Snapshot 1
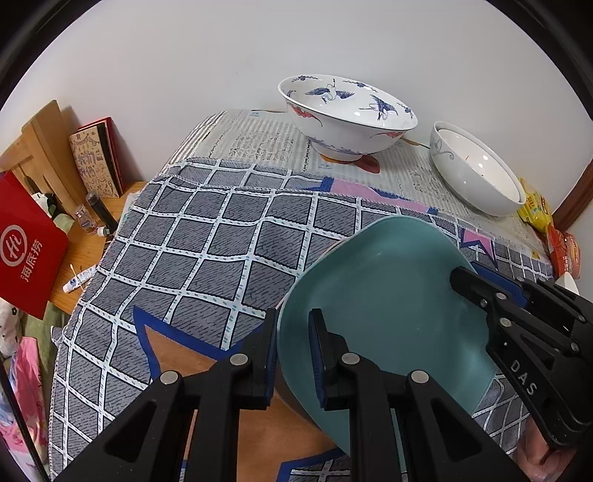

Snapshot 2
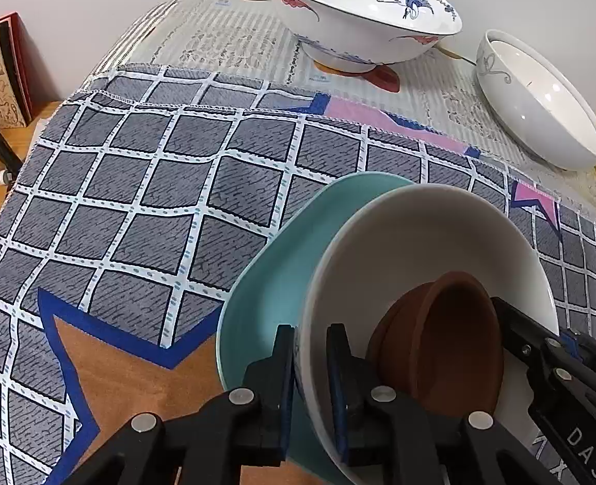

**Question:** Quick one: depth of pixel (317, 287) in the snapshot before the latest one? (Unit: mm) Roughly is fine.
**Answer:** Approx. 136 millimetres.

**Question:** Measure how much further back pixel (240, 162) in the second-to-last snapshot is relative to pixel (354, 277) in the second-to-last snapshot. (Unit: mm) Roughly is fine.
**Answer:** Approx. 104 millimetres.

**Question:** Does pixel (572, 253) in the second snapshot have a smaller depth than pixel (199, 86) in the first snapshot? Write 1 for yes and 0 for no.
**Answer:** 1

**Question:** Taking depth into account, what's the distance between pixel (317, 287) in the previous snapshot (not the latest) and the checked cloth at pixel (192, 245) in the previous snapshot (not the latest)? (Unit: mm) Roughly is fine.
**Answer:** Approx. 117 millimetres.

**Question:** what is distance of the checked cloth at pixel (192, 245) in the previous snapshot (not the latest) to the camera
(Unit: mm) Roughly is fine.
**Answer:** Approx. 185 millimetres.

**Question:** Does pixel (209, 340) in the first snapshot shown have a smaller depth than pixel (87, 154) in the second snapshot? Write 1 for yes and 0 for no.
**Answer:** 1

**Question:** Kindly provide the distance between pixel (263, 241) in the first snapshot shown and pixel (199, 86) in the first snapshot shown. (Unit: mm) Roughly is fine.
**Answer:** Approx. 356 millimetres.

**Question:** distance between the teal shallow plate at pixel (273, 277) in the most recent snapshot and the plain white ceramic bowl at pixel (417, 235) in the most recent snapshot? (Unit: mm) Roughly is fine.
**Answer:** Approx. 64 millimetres.

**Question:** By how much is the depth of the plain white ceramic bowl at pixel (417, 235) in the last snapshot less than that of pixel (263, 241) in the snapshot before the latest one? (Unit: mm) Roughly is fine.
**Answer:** 50 millimetres.

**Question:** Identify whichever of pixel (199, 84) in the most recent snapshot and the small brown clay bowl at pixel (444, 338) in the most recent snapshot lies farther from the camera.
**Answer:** Pixel (199, 84) in the most recent snapshot.

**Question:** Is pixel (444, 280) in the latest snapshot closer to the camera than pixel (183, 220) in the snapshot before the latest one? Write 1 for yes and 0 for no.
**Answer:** 1

